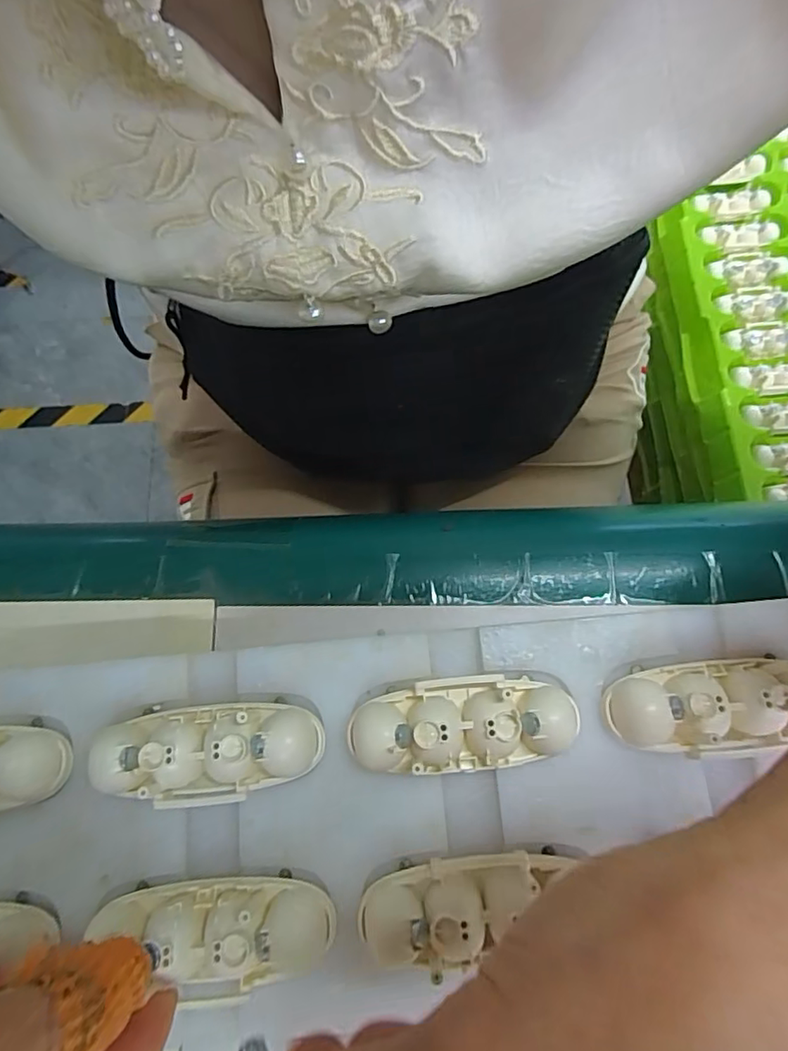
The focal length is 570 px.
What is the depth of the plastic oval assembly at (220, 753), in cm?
15.8
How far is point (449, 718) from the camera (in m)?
0.15
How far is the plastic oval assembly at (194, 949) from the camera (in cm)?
14.5
